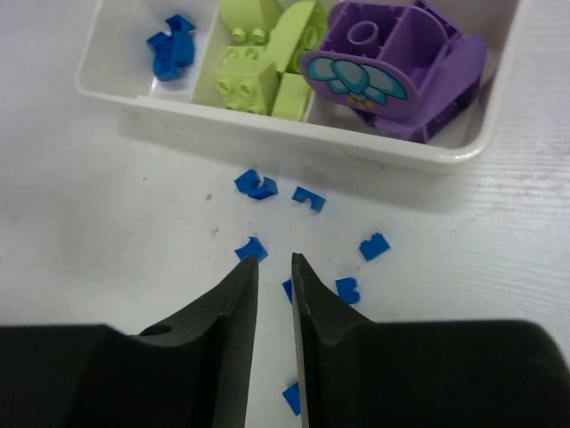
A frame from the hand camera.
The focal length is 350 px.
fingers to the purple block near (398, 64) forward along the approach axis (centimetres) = 7
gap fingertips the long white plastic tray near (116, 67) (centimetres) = 22
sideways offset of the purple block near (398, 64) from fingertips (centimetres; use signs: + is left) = -5
